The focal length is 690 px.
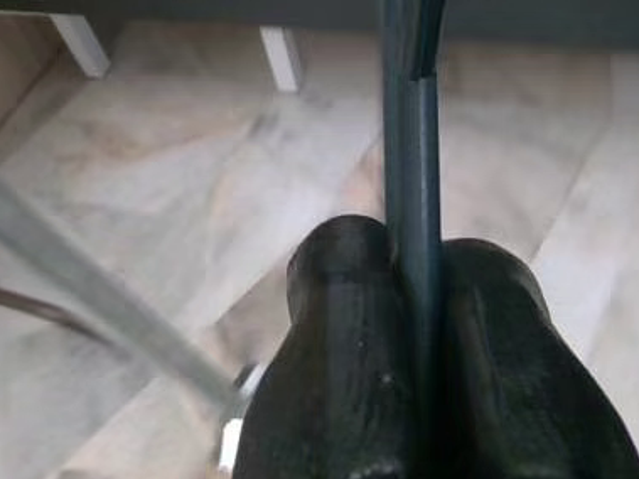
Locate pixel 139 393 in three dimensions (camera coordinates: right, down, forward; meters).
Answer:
(-0.234, 0.200, 0.923)

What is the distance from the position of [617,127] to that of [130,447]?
82.1cm

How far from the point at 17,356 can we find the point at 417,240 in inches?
39.77

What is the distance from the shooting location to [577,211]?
0.95 meters

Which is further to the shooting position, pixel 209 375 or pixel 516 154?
pixel 516 154

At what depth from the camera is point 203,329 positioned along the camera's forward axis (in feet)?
3.14

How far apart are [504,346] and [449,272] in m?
0.02

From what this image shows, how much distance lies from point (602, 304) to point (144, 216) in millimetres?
682

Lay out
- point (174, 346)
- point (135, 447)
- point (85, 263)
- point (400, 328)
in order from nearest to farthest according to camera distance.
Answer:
1. point (400, 328)
2. point (85, 263)
3. point (174, 346)
4. point (135, 447)

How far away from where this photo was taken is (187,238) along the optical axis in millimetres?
1045

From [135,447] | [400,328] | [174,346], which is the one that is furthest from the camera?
[135,447]

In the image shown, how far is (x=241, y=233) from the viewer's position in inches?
40.71

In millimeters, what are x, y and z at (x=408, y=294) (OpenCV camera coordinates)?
(11, 6, 81)

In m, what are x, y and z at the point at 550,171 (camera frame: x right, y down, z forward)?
(0.340, -0.100, 0.991)

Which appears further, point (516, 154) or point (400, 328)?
point (516, 154)

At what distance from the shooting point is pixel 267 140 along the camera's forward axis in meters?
1.14

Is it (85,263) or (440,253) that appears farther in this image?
(85,263)

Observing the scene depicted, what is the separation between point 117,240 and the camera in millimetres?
1069

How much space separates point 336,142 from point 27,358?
55.3 centimetres

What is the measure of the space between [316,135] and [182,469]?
1.783ft

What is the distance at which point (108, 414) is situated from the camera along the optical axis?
91.5cm

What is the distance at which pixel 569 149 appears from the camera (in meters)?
1.01

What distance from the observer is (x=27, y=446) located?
910mm
